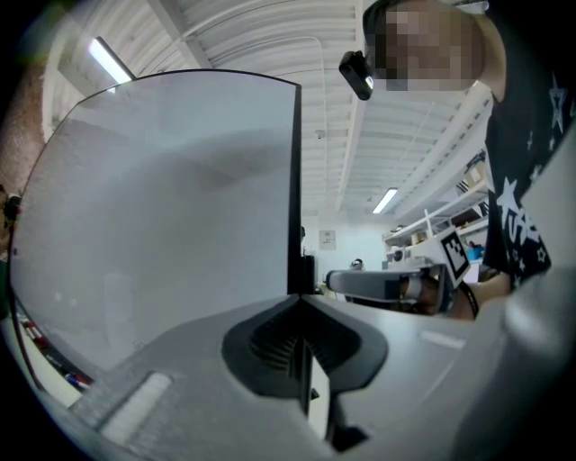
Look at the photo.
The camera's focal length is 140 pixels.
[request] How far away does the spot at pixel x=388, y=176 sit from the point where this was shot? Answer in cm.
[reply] The estimated depth of the spot at pixel x=388, y=176 from the camera is 222.9 centimetres.
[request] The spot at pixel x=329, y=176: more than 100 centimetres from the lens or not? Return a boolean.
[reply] True
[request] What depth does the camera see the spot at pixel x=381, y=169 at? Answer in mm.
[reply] The depth of the spot at pixel x=381, y=169 is 2078 millimetres.
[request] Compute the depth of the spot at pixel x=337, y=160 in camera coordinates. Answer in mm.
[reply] From the viewpoint of this photo, the spot at pixel x=337, y=160 is 2041 millimetres away.
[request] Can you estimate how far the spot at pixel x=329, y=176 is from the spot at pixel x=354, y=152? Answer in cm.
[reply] Between the spot at pixel x=354, y=152 and the spot at pixel x=329, y=176, the distance is 85.1 centimetres.
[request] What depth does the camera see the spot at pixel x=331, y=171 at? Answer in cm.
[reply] Seen from the camera, the spot at pixel x=331, y=171 lies at a depth of 231.3 centimetres.
